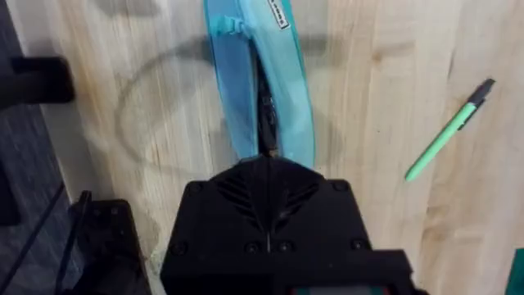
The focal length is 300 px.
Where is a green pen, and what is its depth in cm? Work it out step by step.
Location: (450, 131)
Edges: (409, 179), (493, 79)
Size in the image = sqrt((493 - 409)^2 + (179 - 79)^2) = 131 px
True size: about 14.4 cm
Distance from the camera = focal length * true size / size in the image = 300 * 14.4 / 131 = 33.0 cm
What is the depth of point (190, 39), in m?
0.304
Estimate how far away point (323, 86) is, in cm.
32.9
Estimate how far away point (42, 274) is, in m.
1.415
